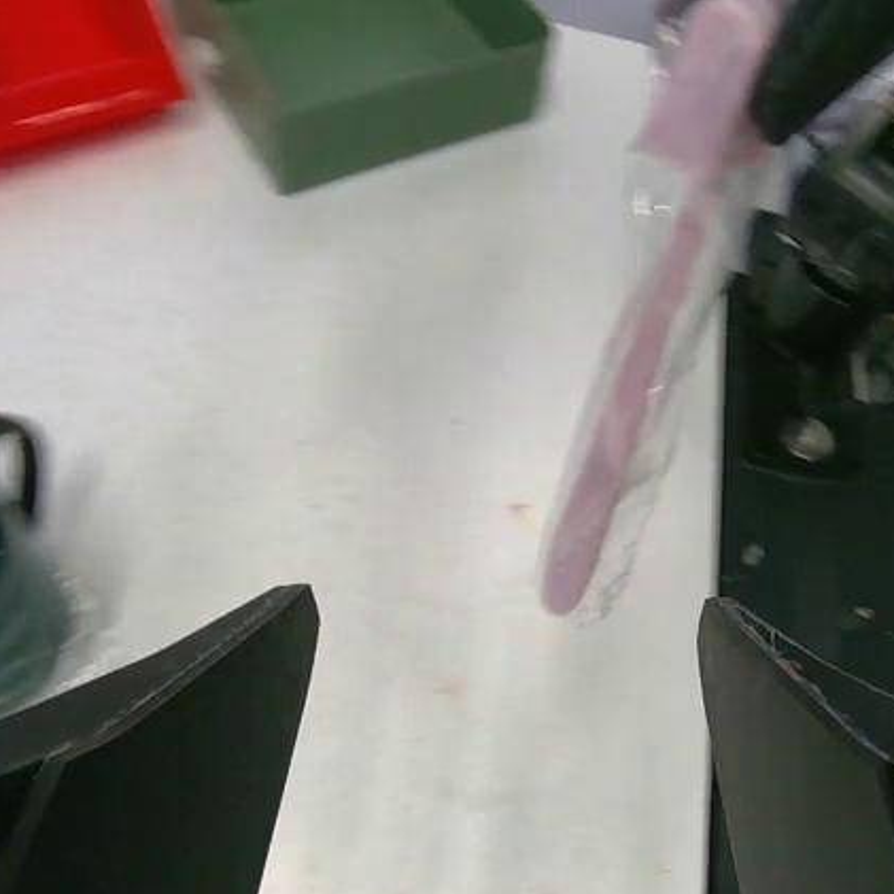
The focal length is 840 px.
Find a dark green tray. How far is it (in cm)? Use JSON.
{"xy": [349, 98], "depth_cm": 47.0}
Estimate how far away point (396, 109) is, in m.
0.494
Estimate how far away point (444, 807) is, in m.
0.362
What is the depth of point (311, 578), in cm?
39.9
